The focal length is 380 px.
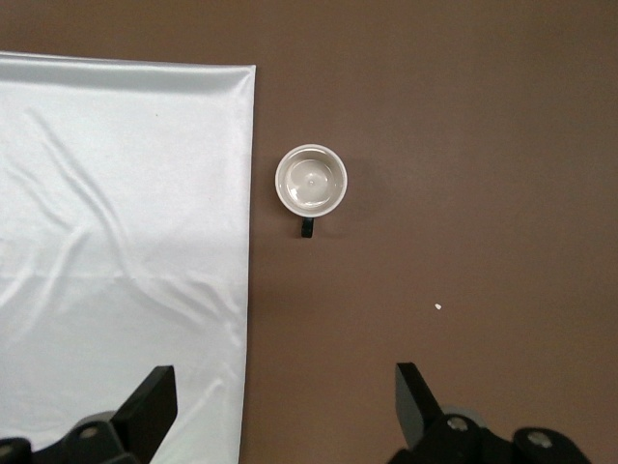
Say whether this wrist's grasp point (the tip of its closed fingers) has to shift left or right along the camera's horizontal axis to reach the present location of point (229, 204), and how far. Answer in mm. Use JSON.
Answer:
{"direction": "left", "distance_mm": 115}

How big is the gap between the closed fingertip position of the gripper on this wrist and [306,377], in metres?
0.47

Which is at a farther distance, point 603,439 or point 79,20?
point 603,439

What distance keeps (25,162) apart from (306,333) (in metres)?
0.51

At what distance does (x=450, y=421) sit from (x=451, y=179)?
51.5 centimetres

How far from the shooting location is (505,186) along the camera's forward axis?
0.57 metres

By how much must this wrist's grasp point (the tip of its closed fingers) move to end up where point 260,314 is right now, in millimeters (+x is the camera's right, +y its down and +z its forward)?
(-70, 69, 429)

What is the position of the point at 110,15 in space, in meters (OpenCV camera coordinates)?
(-0.299, -0.324, 0.552)

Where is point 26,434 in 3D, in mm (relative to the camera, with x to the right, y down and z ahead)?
(-469, 331, 612)

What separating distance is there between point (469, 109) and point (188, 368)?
59.7 cm

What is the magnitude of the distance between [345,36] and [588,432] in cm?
73.9

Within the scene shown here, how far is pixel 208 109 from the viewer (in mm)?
563

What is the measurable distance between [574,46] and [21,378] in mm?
1005

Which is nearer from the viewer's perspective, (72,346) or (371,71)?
(371,71)

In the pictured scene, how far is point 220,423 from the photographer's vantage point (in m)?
0.61

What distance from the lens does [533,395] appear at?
0.60 meters

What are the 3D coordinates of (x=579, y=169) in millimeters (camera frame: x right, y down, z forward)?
(411, -98, 567)

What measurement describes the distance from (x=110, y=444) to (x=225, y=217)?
49.3 centimetres

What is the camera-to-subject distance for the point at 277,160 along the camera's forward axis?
1.875 feet

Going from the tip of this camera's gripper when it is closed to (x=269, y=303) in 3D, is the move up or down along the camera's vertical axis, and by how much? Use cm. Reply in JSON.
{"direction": "down", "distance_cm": 5.0}

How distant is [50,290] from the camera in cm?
59.0

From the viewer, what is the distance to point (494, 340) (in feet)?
1.95

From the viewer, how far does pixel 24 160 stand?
1.874 feet

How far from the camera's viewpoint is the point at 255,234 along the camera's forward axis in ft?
1.91
